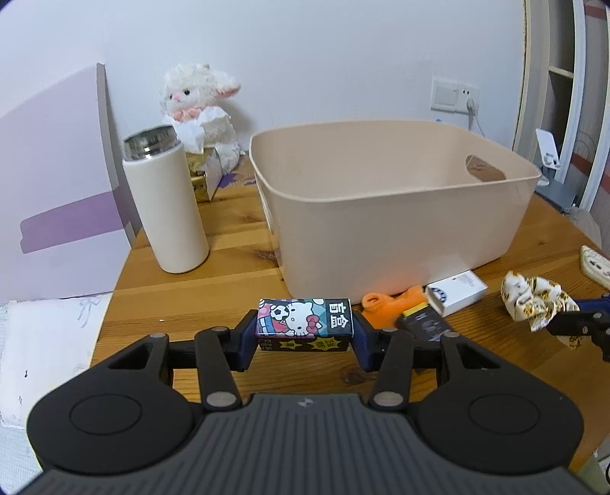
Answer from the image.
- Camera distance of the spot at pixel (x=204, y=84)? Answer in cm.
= 42.6
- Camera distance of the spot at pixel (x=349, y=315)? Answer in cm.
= 13.2
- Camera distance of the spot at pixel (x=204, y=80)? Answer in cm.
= 42.4
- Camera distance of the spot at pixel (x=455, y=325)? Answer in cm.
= 22.3
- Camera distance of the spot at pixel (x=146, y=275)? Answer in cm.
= 29.1
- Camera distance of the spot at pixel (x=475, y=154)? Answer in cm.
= 32.0
